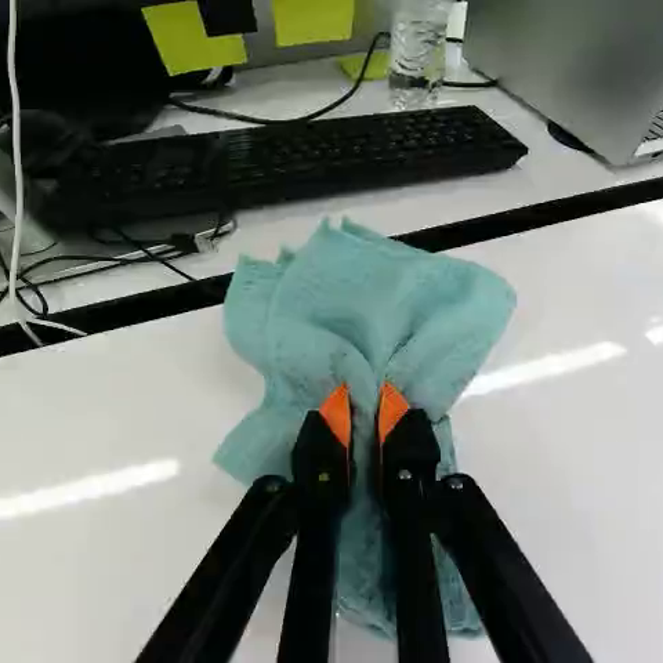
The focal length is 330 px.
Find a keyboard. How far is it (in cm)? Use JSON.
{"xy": [323, 154], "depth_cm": 31.2}
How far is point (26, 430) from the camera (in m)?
0.206
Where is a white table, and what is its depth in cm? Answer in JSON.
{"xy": [572, 468], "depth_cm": 19.3}
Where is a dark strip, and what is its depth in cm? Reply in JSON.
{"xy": [533, 216], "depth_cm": 32.0}
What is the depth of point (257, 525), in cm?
10.9
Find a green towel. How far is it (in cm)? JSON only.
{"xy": [448, 310], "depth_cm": 18.9}
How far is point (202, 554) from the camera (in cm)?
17.3
